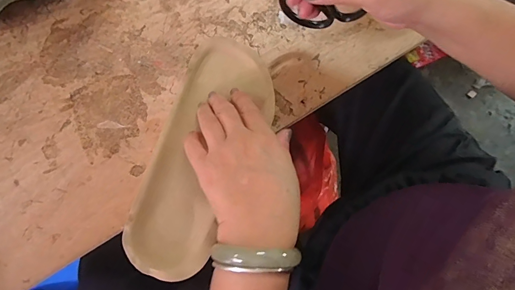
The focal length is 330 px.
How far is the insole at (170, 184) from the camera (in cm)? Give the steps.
Edges: (251, 49), (157, 280)
Real span: about 24.9 cm
Span in pixels = sqrt((251 - 157)^2 + (280 - 49)^2) = 249 px
Distance from the camera = focal length * real span / span in pixels = 330 * 24.9 / 249 = 33.0 cm
